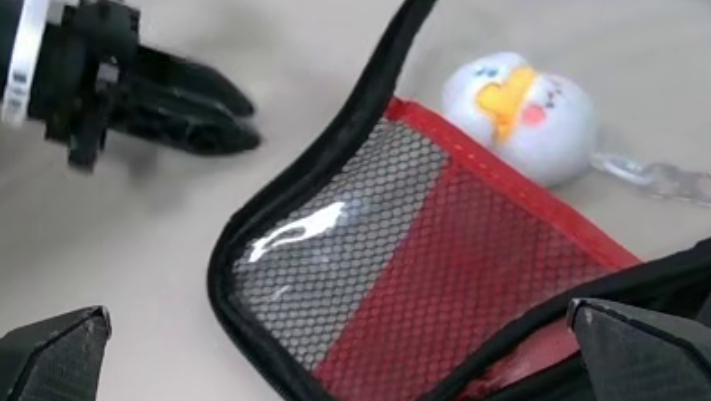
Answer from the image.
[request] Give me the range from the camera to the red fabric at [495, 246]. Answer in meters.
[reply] 0.255 m.
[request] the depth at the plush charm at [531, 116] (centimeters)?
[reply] 27.8 cm.
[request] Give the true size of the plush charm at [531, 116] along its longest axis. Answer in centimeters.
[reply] 6.3 cm.
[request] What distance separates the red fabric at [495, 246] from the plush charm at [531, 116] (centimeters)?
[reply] 6.0 cm.
